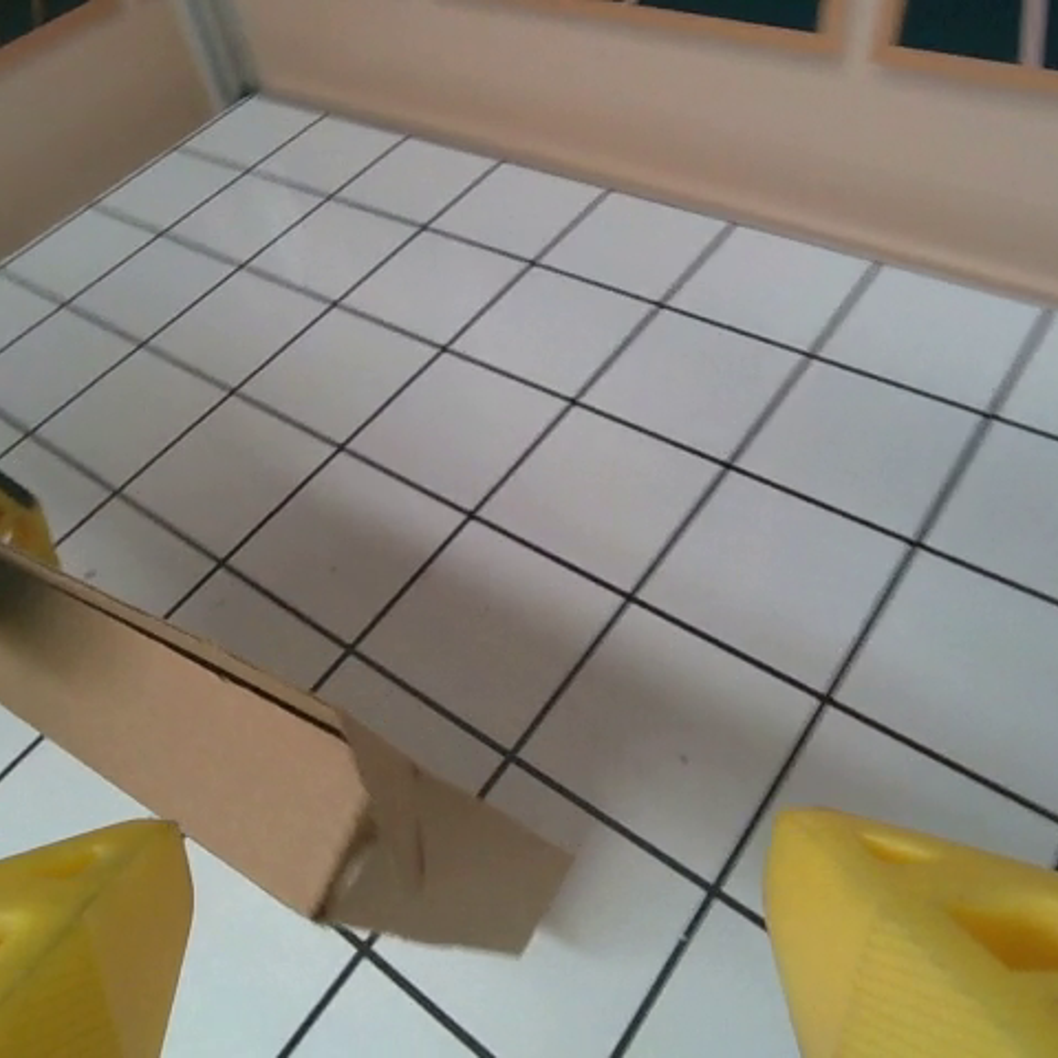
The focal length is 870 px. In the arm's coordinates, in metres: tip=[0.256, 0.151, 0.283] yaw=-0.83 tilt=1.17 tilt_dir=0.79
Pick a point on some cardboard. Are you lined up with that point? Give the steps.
Cardboard: pixel (270, 776)
Going straight down, the gripper lands: below the image
Gap right in the image ≈ -0.061 m
Gap up in the image ≈ 0.060 m
Image right, in the arm's axes = (cos(yaw), sin(yaw)) = (cos(-0.83), sin(-0.83)) = (0.675, -0.738)
Image up, in the arm's axes = (-sin(yaw), cos(yaw)) = (0.738, 0.675)
Move = gap right · image right + gap up · image up = -0.061 · (0.675, -0.738) + 0.060 · (0.738, 0.675) = (0.003, 0.086) m
Target = tip + move = (0.256, 0.151) + (0.003, 0.086) = (0.259, 0.237) m
Distance to move = √(0.003² + 0.086²) = 0.086 m
Lined up (within 0.02 m)? 0.086 ≥ 0.02, so no
